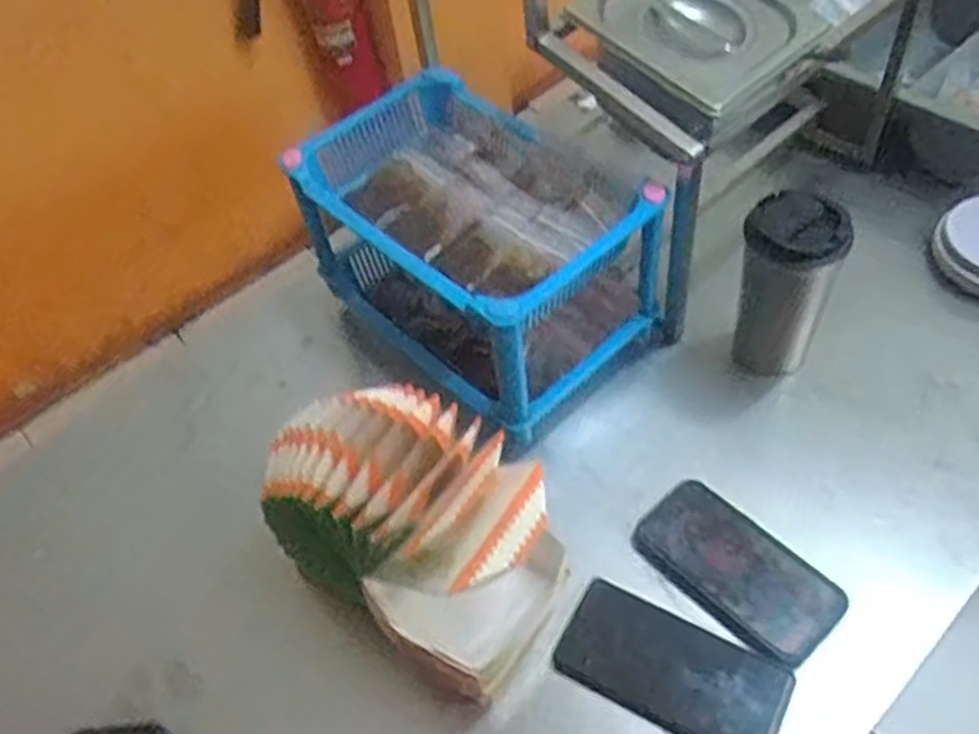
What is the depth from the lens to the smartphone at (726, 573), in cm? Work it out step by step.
Edge pixels: (651, 508), (822, 641)
Physical size parallel to the image plane ≈ 17.7 cm
Size in pixels = √((822 − 651)² + (641 − 508)²) = 217 px
Focal length ≈ 830 px
Depth = focal length × physical size ÷ size in pixels = 830 × 17.7 ÷ 217 = 67.7 cm
